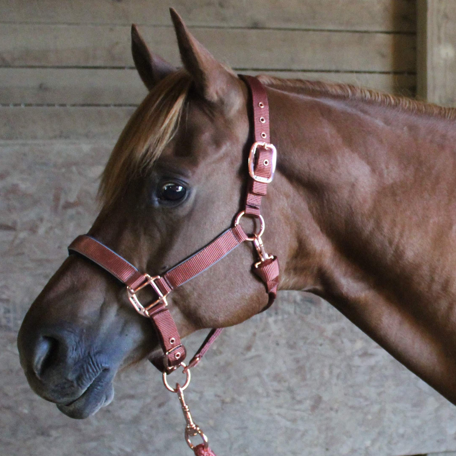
I'm about to grab the rose gold buckle seen at (141, 287). How wide is it? (Unit: cm) Digits only.
Answer:
5.9
From this photo, how wide is the round metal ring seen at (260, 226)? (Unit: cm) Digits only.
Answer:
4.8
How far is the round metal ring seen at (260, 226) away from the rose gold buckle seen at (141, 287)? (Unit: cm) Digits only.
Answer:
20.3
What distance separates the rose gold buckle seen at (141, 287) from the camera? (Unit: cm) Digits only.
Answer:
103.3
Quick one: depth of the round metal ring seen at (260, 226)? (Unit: cm) Digits only.
Answer:
107.2
